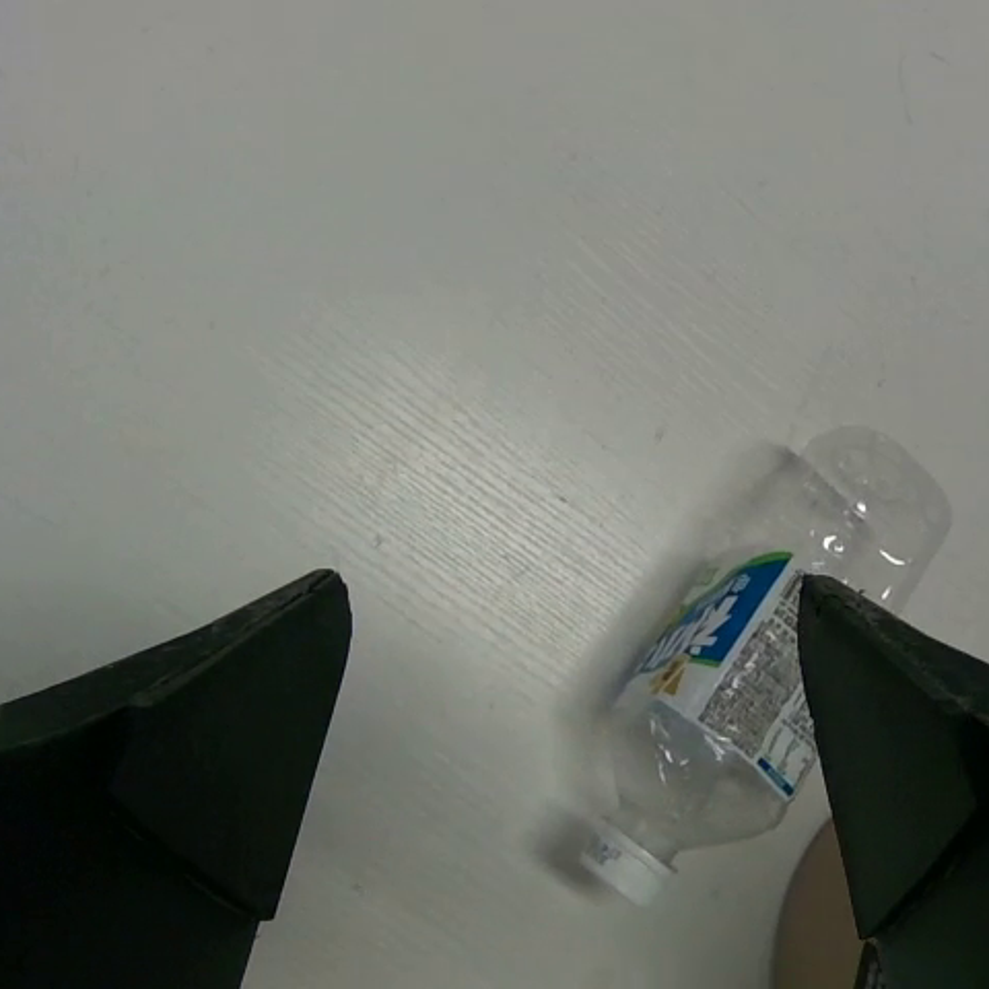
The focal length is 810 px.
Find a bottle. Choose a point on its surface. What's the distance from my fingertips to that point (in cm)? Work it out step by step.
Where the fingertips would meet: pixel (569, 593), depth ≈ 14.9 cm
Bottle: pixel (711, 742), depth ≈ 27.0 cm
Ahead = object depth - fingertip depth = 27.0 - 14.9 = 12.1 cm
Right of the fingertips ≈ 4.3 cm
Down from the fingertips ≈ 6.4 cm
Total distance = √(ahead² + right² + down²) = √(12.1² + 4.3² + 6.4²) = 14.3 cm
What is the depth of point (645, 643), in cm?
33.2
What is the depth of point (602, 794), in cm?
31.9
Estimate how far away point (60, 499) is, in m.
0.27
